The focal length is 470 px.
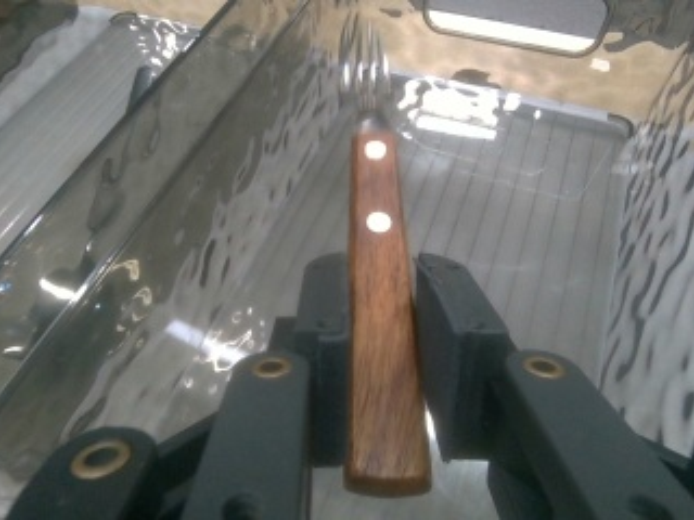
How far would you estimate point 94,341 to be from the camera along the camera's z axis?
0.424ft

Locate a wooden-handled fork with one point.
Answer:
(382, 293)

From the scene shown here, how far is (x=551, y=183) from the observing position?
0.23m

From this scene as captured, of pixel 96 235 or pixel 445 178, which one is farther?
pixel 445 178

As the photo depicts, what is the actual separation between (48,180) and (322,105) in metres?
0.15

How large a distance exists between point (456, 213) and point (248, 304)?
105 millimetres

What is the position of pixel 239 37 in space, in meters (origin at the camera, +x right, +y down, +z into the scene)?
(-0.046, -0.095, 0.200)

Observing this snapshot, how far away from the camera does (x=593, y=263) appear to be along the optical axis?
208 millimetres

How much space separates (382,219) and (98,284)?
0.08 m

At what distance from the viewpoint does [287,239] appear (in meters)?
0.22

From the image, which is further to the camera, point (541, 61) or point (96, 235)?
point (541, 61)

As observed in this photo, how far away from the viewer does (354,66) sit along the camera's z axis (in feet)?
0.85

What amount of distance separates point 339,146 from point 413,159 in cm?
3.9

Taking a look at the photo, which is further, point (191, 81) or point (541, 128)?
point (541, 128)

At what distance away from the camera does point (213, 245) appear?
174 mm

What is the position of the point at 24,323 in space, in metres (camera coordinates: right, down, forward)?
(-0.097, 0.019, 0.139)

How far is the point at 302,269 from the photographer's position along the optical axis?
0.21 m

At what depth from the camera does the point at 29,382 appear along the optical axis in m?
0.11
